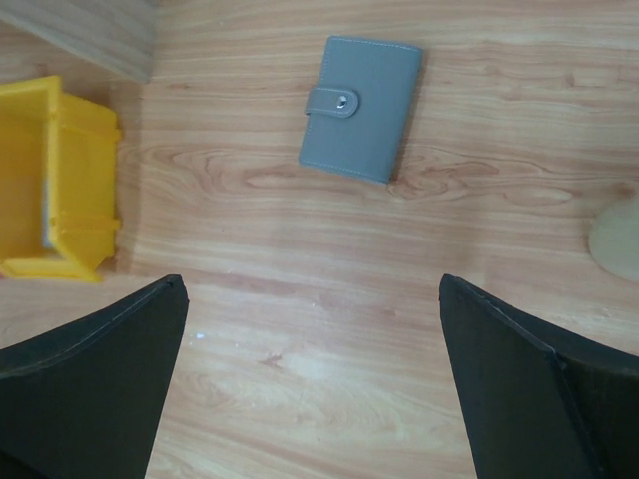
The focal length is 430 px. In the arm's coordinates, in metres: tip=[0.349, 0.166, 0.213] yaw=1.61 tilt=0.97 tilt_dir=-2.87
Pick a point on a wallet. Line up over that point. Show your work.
Wallet: at (361, 94)
Spot straight below the gripper: (390, 272)
Offset right in the image ~ -0.015 m
Offset up in the image ~ 0.136 m
Image right, in the arm's axes = (cos(yaw), sin(yaw)) = (cos(1.61), sin(1.61)) = (-0.039, 0.999)
Image up, in the arm's axes = (-sin(yaw), cos(yaw)) = (-0.999, -0.039)
Move = offset right * image right + offset up * image up = -0.015 * (-0.039, 0.999) + 0.136 * (-0.999, -0.039) = (-0.135, -0.020) m
Goal = tip + move = (0.349, 0.166) + (-0.135, -0.020) = (0.214, 0.146) m
Length of the move = sqrt((-0.135)**2 + (-0.020)**2) = 0.136 m
Lined up already (within 0.02 m)? 0.136 >= 0.02, so no
